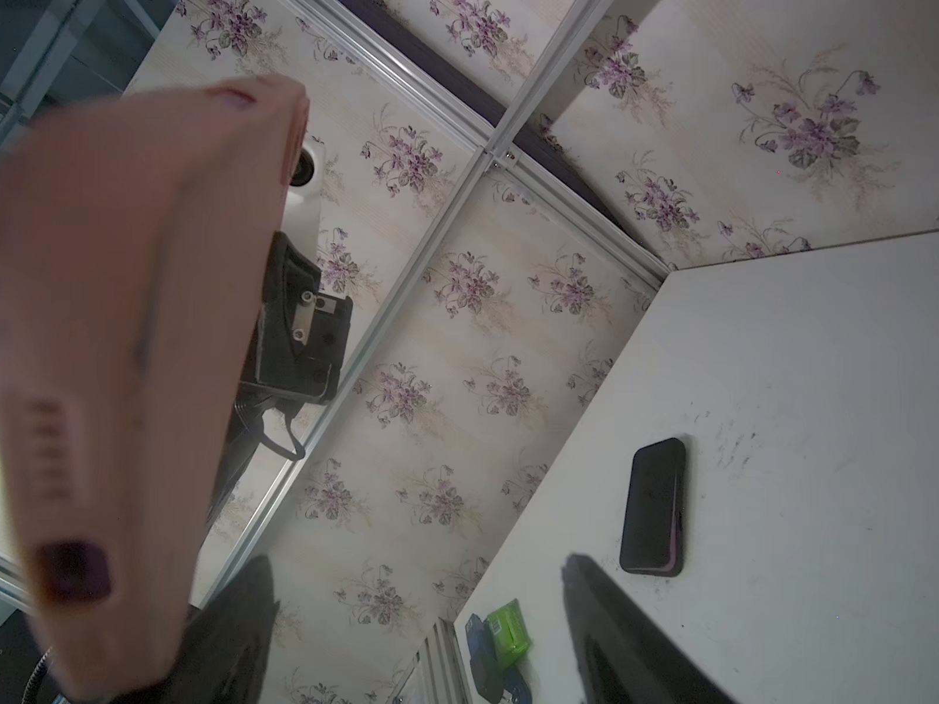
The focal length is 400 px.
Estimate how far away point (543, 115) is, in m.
0.67
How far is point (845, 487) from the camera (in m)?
0.32
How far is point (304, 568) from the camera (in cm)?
73.5
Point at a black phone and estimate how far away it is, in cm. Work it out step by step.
Position in the image: (648, 548)
Opposite edges: (650, 574), (654, 444)
Span in pixels = sqrt((654 - 650)^2 + (574 - 444)^2) = 130 px
True span ≈ 14.7 cm
Depth = focal length * true span / span in pixels = 400 * 14.7 / 130 = 45.2 cm
